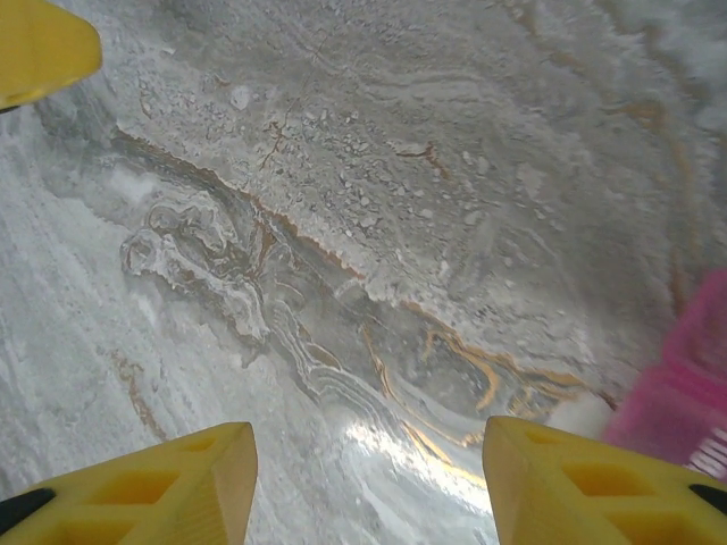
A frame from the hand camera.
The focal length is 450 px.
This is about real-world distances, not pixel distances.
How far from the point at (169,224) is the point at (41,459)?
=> 19.3 centimeters.
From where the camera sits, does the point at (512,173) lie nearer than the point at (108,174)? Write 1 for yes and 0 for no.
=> 1
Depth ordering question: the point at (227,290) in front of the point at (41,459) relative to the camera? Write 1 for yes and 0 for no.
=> 1
